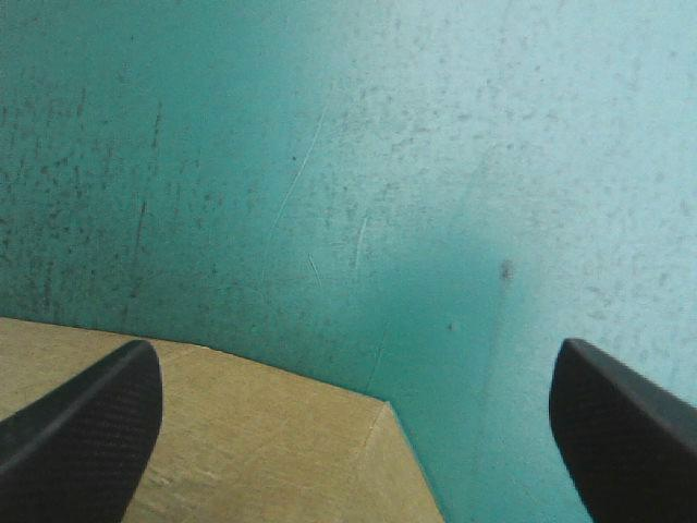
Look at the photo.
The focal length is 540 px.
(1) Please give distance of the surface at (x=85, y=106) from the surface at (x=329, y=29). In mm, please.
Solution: 140
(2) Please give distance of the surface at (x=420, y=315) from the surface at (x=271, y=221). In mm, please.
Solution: 89
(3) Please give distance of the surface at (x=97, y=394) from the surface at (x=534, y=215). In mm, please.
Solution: 207
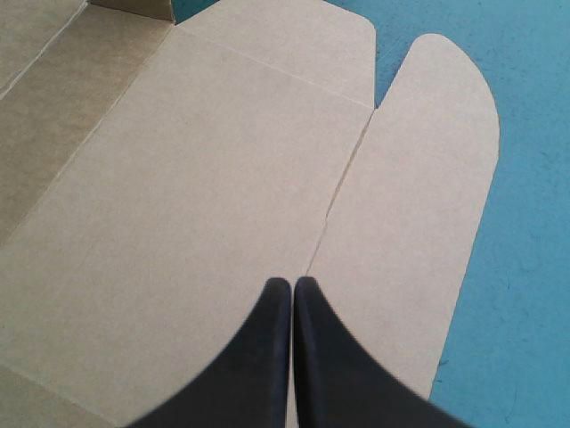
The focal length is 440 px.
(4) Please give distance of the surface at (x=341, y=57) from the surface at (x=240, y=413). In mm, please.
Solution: 353
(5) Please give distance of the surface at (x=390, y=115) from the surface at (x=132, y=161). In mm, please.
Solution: 203
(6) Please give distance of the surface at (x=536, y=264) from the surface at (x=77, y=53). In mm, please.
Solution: 386
